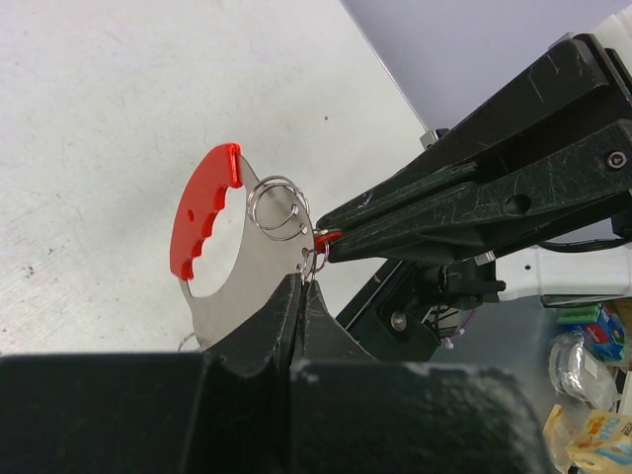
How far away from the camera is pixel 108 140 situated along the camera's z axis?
0.437m

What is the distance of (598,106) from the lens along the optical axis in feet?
0.460

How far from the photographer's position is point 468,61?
2.197 ft

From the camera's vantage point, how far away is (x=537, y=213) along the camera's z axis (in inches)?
5.89

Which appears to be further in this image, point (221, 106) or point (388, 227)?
point (221, 106)

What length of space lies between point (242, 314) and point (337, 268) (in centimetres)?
36.0

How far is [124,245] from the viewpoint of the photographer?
0.422 m

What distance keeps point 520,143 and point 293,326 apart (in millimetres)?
125

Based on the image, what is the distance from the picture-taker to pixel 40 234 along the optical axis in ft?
1.264

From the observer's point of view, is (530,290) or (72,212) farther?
(530,290)

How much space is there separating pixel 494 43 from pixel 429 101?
155 mm

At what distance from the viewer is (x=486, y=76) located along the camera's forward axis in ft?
2.185

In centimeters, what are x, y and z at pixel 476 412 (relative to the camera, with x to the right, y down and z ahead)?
(1.3, 1.4, 3.1)

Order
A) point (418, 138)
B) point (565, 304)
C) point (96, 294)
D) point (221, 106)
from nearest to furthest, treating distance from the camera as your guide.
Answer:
point (96, 294), point (221, 106), point (418, 138), point (565, 304)

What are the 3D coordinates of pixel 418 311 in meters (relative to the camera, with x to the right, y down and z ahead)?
(0.163, 0.109, 0.605)

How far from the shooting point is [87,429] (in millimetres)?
30

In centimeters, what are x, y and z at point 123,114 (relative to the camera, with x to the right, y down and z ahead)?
(-22.3, -15.0, 45.2)

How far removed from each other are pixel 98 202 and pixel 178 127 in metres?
0.135

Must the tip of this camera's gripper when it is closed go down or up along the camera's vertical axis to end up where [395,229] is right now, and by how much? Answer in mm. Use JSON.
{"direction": "up", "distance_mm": 22}

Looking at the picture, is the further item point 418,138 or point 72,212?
point 418,138

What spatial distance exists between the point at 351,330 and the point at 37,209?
403 millimetres

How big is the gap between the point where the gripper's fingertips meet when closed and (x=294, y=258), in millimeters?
16

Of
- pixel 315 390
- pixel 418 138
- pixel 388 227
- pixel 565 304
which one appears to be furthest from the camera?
pixel 565 304

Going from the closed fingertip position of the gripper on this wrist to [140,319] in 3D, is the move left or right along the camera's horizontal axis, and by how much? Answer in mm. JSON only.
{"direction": "left", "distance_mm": 181}

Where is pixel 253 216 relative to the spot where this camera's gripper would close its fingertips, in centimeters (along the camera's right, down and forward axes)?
(-2.2, -2.8, 2.2)

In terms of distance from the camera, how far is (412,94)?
770 millimetres

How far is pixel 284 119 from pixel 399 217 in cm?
44.2
